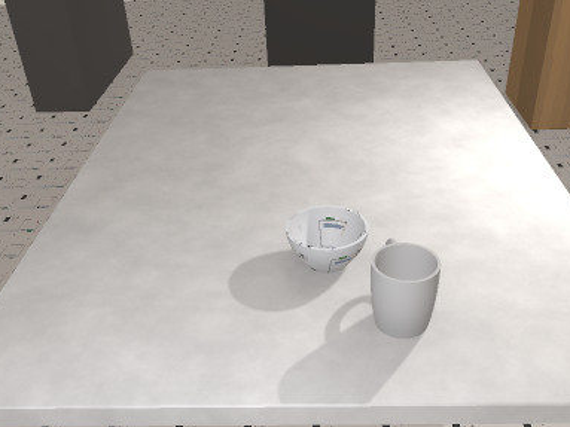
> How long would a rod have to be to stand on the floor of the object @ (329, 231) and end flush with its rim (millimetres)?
46 mm
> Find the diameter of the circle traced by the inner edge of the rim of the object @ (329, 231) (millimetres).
93 mm
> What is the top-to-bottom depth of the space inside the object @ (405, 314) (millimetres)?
78 mm
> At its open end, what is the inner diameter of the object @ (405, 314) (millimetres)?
65 mm
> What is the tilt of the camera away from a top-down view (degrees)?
59°
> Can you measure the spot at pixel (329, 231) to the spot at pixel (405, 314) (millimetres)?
203 mm
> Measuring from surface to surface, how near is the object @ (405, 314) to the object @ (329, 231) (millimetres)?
29 mm
